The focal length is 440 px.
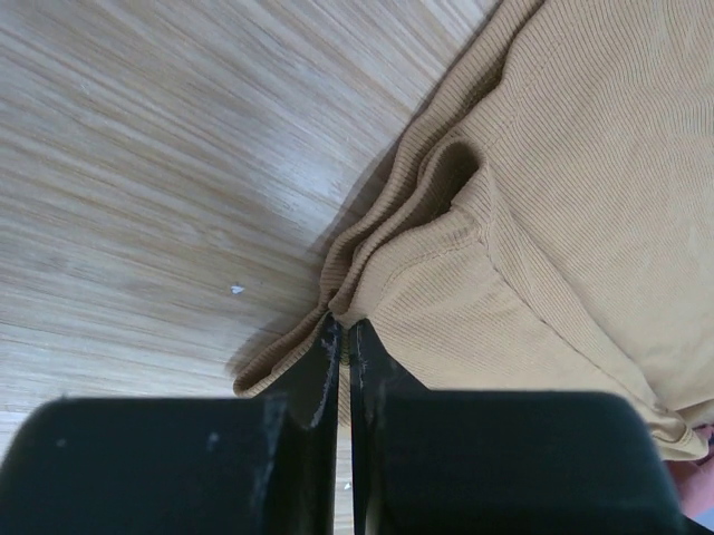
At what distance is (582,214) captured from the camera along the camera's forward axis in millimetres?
187

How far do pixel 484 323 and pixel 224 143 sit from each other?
13.3cm

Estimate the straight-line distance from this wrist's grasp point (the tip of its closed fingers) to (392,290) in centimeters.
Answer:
2.0

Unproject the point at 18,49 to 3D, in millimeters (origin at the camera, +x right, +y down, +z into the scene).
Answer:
(-65, -42, 83)

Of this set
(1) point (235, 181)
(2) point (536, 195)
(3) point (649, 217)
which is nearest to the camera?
(1) point (235, 181)

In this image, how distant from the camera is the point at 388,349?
17.4 centimetres

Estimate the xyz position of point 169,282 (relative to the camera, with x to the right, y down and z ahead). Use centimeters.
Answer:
(-5.3, 0.3, 12.1)

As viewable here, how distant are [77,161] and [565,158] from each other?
6.24 inches

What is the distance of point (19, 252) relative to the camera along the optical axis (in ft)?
0.33

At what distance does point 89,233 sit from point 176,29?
0.170 ft

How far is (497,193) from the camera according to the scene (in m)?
0.15

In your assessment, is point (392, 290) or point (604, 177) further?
point (604, 177)

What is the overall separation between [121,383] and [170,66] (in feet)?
0.30

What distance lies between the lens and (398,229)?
5.62 inches

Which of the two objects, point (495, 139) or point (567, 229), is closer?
point (495, 139)

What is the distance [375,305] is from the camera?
153mm

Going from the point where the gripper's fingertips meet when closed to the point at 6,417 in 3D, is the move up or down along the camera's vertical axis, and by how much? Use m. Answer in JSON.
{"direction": "down", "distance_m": 0.023}

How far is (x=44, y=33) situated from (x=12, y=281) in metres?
0.06

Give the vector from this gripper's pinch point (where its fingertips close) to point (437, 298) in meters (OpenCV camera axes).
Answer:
(0.034, -0.007, 0.019)

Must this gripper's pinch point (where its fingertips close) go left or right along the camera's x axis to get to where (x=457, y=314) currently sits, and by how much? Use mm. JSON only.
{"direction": "right", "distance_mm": 44}

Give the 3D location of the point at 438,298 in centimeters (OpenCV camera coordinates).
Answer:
(3.1, 1.1, 16.8)

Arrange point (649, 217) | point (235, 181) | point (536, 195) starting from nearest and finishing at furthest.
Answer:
point (235, 181), point (536, 195), point (649, 217)

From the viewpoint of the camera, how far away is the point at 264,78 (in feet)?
0.35

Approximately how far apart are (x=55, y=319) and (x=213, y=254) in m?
0.04

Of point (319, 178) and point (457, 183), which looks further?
point (457, 183)

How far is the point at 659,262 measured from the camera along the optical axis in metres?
0.24

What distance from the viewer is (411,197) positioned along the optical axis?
0.462 ft
